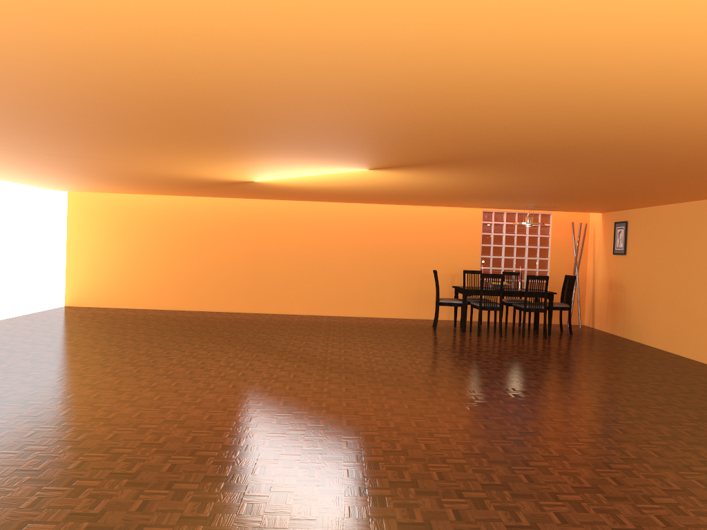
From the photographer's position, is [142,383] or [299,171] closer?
[142,383]

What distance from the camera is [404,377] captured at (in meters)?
5.10

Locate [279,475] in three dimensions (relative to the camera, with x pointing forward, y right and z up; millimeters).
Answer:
(2823, -339, -969)

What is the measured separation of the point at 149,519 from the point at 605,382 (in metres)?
4.10

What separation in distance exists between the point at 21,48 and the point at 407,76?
4.53 feet

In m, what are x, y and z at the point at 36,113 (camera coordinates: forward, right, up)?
(3.29, -1.70, 0.81)

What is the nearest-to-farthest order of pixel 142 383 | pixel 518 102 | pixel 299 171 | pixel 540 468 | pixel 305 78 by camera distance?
pixel 305 78
pixel 518 102
pixel 540 468
pixel 142 383
pixel 299 171

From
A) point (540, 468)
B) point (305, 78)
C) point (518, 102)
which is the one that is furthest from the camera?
point (540, 468)

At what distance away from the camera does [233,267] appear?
9361mm

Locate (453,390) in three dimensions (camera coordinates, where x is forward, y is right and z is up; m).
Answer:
(4.69, 0.76, -0.96)

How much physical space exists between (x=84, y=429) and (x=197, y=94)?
6.43 feet

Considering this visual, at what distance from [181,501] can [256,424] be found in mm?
1108

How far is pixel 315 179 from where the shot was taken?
601cm

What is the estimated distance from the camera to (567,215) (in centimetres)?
946

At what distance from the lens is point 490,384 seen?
4938mm

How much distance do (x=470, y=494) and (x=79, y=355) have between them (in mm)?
4076

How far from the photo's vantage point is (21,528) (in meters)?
2.21

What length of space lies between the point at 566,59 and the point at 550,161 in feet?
7.64

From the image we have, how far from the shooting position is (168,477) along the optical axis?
2.74 meters

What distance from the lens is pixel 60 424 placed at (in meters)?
3.46

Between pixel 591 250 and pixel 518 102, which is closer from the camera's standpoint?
pixel 518 102

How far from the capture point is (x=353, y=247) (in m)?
9.39

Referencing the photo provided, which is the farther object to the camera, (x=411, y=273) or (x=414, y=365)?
(x=411, y=273)
